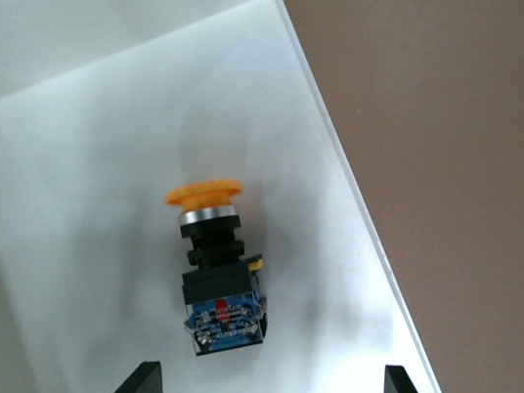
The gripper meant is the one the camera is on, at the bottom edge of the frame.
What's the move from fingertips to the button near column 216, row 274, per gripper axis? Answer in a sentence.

To touch the button near column 216, row 274, the robot must shift its gripper 1.1 in left, 1.6 in up and 0.7 in forward.

